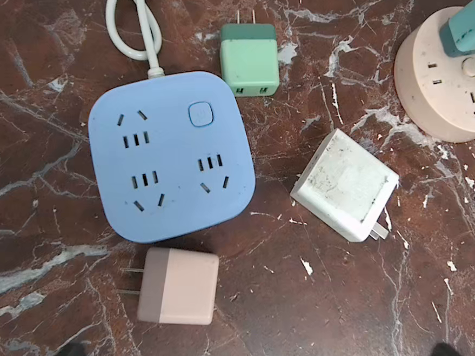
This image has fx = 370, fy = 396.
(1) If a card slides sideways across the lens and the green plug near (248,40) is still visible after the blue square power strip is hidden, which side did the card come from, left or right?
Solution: Left
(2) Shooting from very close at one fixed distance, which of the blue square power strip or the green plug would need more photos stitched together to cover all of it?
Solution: The blue square power strip
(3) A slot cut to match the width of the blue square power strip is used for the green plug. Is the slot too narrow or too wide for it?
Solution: Too wide
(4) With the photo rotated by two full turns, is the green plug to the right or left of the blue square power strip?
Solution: Right
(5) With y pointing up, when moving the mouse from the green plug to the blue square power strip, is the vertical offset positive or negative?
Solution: Negative
